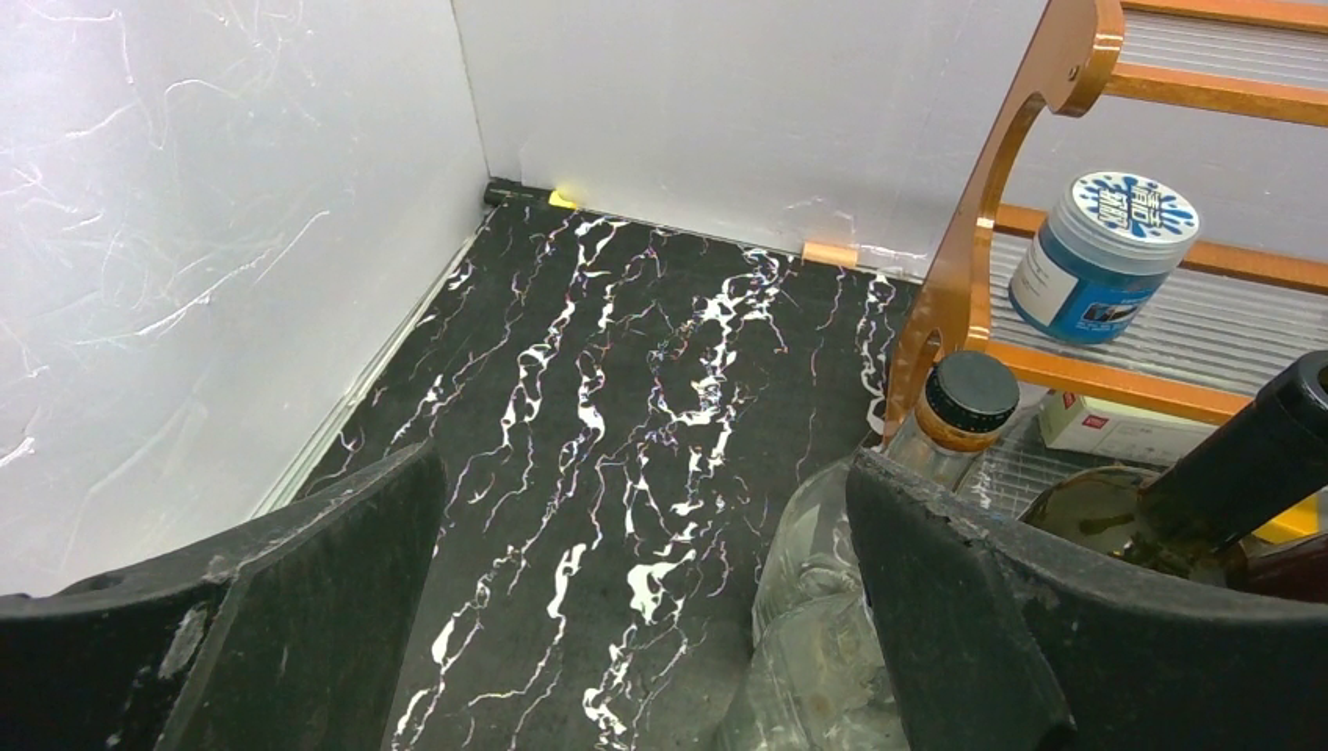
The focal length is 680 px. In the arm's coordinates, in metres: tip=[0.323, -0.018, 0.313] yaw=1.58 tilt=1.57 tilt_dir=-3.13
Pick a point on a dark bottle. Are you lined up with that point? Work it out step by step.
Dark bottle: pixel (1169, 520)
Going straight down, the gripper lands at: (632, 749)
Gap right in the picture ≈ 0.178 m
Gap up in the picture ≈ 0.026 m
Picture right, in the arm's axes = (cos(yaw), sin(yaw)) = (cos(1.58), sin(1.58)) = (-0.009, 1.000)
Picture up, in the arm's axes = (-sin(yaw), cos(yaw)) = (-1.000, -0.009)
Move = gap right * picture right + gap up * picture up = 0.178 * (-0.009, 1.000) + 0.026 * (-1.000, -0.009) = (-0.028, 0.178) m
Goal = tip + move = (0.323, -0.018) + (-0.028, 0.178) = (0.295, 0.160) m
Length of the move = sqrt((-0.028)^2 + 0.178^2) = 0.180 m
Lined up (within 0.02 m)? 0.180 >= 0.02, so no
